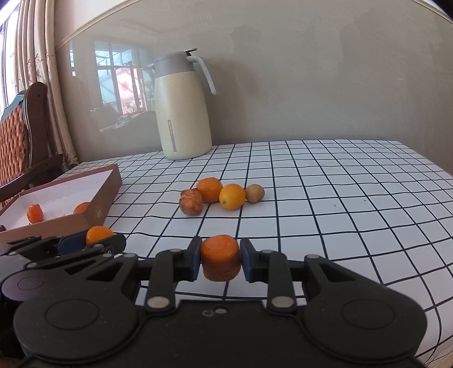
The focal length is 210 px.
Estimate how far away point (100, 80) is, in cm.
58.7
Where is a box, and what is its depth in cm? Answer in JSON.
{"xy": [60, 198], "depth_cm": 40.1}
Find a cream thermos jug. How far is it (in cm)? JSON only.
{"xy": [181, 111], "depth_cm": 46.4}
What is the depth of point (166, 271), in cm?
7.6
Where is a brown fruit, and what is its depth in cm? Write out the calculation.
Pixel: (191, 201)
Endpoints: (191, 189), (191, 215)
Apparent size = 215 − 189 = 26 px
Real size ≈ 3.4 cm
Depth = focal length × real size ÷ apparent size = 210 × 3.4 ÷ 26 = 27.5 cm
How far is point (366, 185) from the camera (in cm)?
28.6
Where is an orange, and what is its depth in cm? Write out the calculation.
Pixel: (209, 187)
Endpoints: (205, 178), (217, 201)
Apparent size = √((217 − 205)² + (201 − 178)²) = 26 px
Real size ≈ 3.8 cm
Depth = focal length × real size ÷ apparent size = 210 × 3.8 ÷ 26 = 30.7 cm
